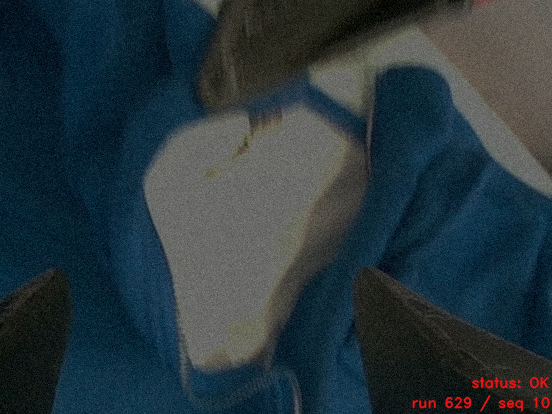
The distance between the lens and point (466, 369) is 8.8 centimetres.
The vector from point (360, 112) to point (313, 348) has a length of 17.5 centimetres.
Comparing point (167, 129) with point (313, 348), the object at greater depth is point (313, 348).
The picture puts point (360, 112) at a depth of 41.1 centimetres.
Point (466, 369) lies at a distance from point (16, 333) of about 7.8 centimetres.
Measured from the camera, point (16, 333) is 10.4 centimetres away.
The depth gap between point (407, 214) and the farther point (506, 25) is 12.4 centimetres.
